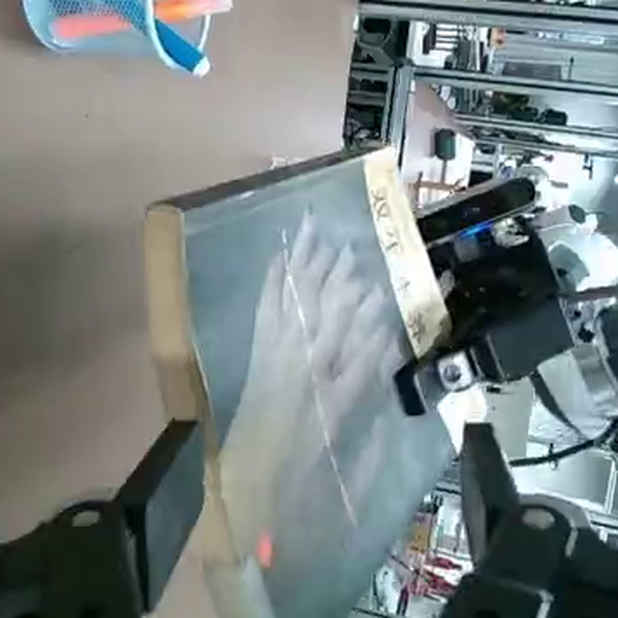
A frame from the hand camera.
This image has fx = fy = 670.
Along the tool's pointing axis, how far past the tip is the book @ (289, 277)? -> 2.7 inches
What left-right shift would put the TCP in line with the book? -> Left: 0.8 inches
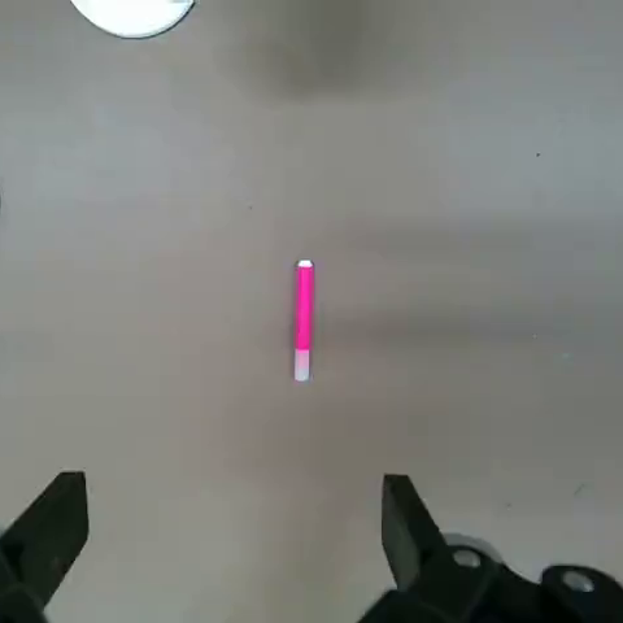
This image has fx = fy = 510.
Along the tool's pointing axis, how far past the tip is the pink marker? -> 15.4 inches
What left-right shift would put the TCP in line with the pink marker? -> Right: 1.7 inches
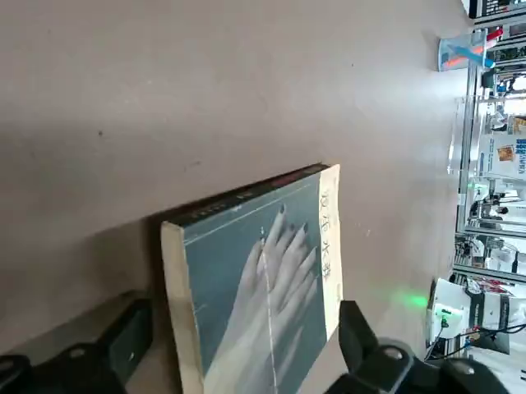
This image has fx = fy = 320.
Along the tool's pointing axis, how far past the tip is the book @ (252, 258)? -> 1.2 inches
